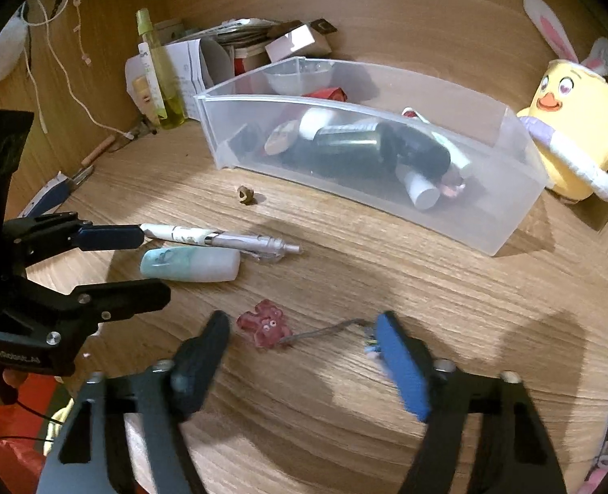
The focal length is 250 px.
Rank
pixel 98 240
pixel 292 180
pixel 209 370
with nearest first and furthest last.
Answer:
pixel 209 370, pixel 98 240, pixel 292 180

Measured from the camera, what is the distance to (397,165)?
13.6 centimetres

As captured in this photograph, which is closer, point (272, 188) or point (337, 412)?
point (337, 412)

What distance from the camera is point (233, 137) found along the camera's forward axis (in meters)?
0.188

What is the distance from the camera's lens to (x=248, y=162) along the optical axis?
0.675 feet

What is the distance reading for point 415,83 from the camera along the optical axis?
0.203 metres

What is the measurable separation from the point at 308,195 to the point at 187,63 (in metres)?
0.270

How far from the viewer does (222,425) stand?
0.093m

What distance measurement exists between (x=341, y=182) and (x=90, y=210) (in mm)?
290

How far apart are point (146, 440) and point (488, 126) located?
1.093ft

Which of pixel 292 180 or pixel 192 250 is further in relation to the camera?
pixel 292 180

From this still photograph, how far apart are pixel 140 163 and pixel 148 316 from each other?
0.773 feet

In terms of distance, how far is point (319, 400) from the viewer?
10.0 centimetres

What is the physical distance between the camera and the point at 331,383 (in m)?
0.105

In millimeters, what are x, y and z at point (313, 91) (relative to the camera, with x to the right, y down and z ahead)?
(13, -197, 272)

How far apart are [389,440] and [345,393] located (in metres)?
0.033

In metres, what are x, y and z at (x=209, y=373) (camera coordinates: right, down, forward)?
(-0.036, 0.048, 0.081)

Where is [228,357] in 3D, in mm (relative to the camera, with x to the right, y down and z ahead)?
(-39, 57, 116)

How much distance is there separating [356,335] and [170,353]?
0.103 meters

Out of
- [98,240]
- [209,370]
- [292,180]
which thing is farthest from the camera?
[292,180]

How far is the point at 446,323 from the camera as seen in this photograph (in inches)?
4.64

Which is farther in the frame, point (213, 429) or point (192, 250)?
point (192, 250)

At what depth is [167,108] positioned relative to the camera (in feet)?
0.997
